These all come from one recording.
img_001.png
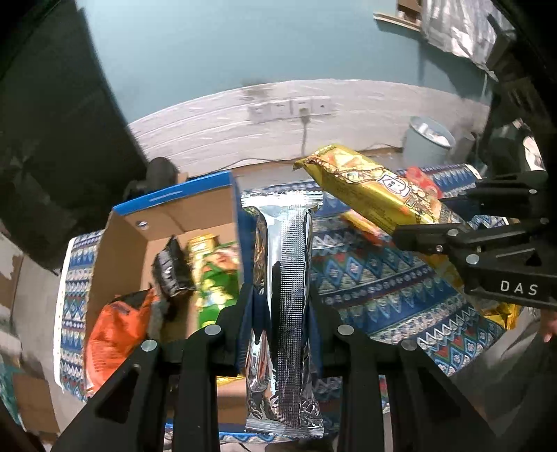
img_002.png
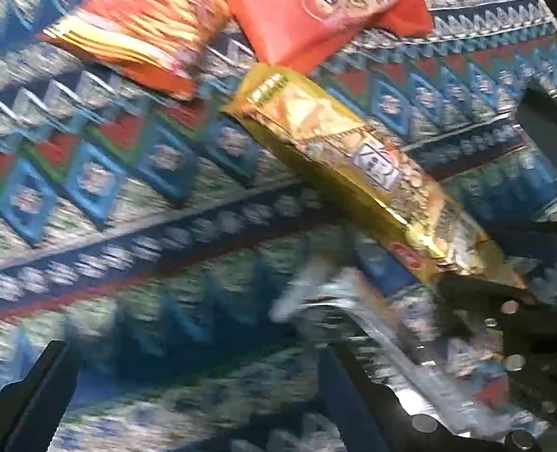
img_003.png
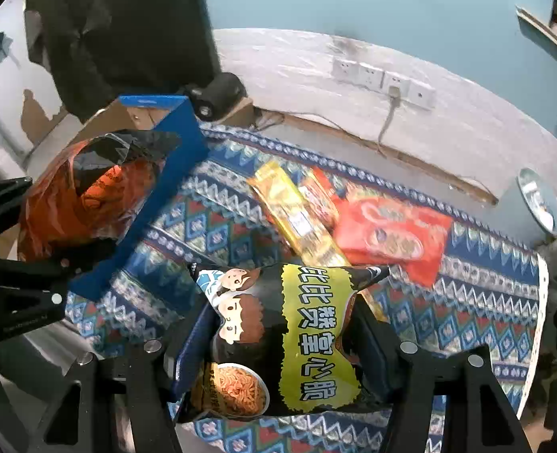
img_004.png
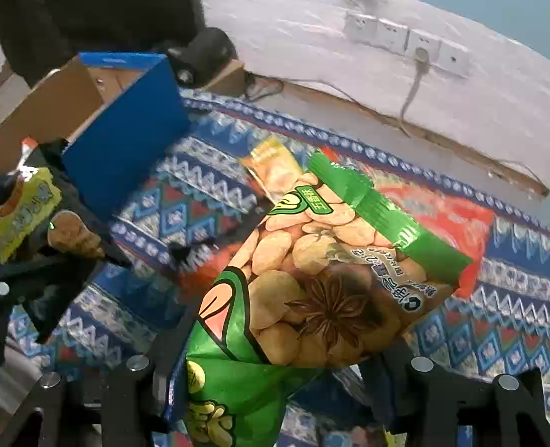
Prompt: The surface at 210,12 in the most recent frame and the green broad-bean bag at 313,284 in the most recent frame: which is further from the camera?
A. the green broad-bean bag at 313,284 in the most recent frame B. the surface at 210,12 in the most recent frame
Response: B

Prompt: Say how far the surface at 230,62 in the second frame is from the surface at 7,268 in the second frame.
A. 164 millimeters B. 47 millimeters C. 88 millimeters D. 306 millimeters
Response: A

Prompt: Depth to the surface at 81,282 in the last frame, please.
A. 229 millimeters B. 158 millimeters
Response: B

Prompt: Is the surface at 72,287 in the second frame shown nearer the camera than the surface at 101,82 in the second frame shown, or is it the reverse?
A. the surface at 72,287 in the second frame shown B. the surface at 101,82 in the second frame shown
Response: A

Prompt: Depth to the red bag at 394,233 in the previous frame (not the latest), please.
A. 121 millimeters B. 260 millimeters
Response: B

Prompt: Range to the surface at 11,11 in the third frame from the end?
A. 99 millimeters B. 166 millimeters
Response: B

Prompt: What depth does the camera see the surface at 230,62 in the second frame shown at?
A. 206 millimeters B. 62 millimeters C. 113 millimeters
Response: A

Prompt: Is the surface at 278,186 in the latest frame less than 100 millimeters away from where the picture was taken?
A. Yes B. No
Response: B

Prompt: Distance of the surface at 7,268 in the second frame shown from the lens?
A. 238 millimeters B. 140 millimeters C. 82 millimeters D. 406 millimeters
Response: B

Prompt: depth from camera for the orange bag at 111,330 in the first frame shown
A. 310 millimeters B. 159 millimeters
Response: B

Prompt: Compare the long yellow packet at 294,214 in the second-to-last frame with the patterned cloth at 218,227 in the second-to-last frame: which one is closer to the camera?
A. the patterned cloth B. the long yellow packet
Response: B

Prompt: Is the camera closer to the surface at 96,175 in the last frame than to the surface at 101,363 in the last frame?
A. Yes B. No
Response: B

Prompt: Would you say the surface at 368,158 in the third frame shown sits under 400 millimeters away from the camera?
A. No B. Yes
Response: A

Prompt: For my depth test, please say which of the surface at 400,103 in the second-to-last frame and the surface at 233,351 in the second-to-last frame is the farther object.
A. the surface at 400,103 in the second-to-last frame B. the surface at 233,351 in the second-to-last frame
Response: A

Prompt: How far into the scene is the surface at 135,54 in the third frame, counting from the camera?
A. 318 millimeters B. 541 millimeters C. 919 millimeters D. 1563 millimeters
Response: B

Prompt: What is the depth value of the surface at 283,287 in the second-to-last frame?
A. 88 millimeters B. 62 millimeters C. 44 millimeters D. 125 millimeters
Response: A

